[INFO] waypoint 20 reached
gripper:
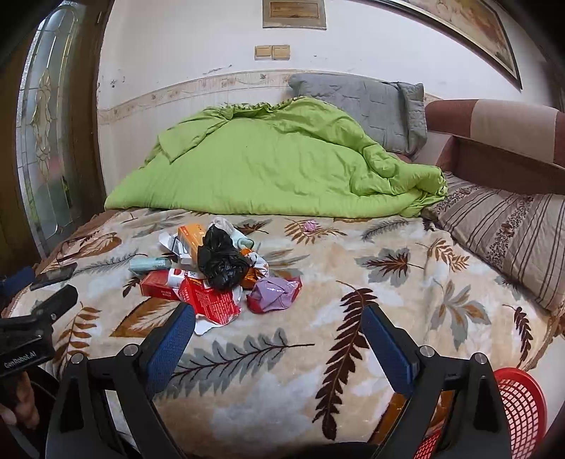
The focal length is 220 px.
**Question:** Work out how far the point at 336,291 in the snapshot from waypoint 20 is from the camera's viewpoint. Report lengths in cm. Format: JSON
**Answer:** {"estimate_cm": 32.8}

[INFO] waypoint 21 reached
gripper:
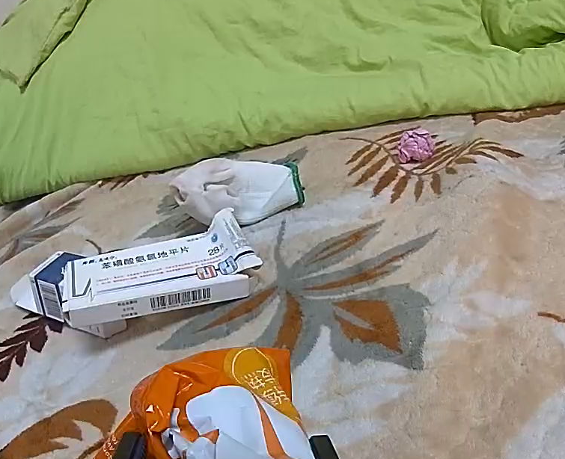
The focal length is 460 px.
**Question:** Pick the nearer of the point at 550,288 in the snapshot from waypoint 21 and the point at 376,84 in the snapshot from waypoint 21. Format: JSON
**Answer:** {"estimate": "point at 550,288 in the snapshot from waypoint 21"}

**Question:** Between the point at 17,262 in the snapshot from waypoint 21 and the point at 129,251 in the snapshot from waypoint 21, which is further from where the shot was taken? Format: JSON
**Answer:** {"estimate": "point at 17,262 in the snapshot from waypoint 21"}

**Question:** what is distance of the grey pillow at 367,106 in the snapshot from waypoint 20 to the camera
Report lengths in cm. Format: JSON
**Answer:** {"estimate_cm": 75.2}

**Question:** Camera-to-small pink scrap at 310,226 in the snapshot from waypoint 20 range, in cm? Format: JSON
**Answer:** {"estimate_cm": 52.6}

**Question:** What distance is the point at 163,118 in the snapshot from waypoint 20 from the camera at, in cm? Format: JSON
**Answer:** {"estimate_cm": 88.7}

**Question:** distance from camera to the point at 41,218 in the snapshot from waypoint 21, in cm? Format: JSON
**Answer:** {"estimate_cm": 50.3}

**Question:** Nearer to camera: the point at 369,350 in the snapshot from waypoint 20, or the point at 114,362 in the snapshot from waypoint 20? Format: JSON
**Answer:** {"estimate": "point at 114,362 in the snapshot from waypoint 20"}

